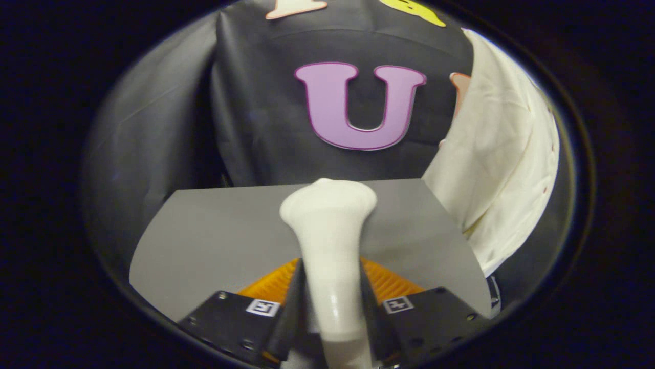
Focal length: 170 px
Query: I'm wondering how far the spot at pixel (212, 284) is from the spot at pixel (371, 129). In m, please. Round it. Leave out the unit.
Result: 0.49
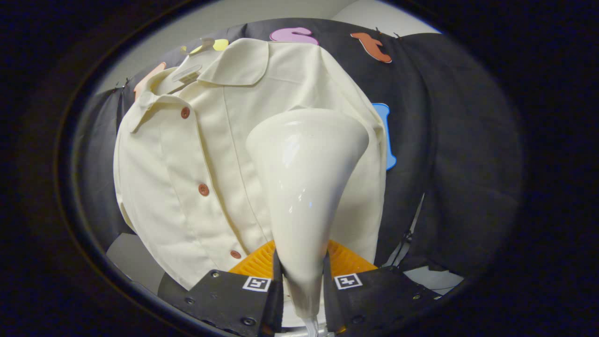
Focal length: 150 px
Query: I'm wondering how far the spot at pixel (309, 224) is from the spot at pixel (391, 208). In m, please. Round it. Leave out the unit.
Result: 0.61
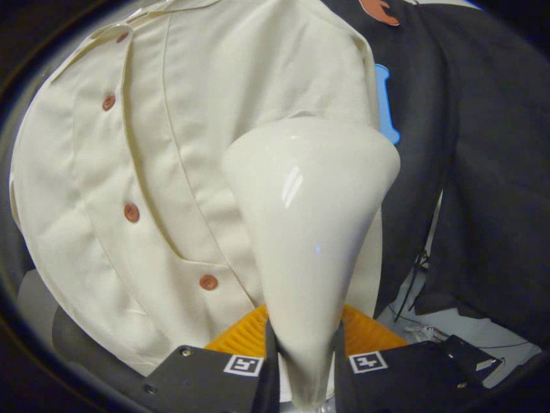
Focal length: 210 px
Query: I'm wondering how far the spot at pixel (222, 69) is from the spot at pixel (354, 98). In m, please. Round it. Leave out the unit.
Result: 0.11
